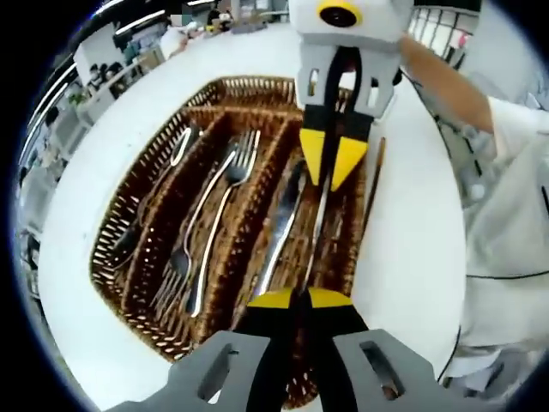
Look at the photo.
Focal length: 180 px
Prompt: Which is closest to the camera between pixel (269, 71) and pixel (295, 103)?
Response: pixel (295, 103)

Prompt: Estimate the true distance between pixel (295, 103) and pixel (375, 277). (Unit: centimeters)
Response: 26.4

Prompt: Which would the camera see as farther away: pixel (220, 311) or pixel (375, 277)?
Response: pixel (375, 277)

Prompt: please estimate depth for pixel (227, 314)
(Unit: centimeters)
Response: 13.0

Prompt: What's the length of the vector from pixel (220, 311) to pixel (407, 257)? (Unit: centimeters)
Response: 18.8

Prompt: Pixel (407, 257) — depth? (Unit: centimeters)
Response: 16.4

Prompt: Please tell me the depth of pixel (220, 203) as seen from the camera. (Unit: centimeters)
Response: 17.6

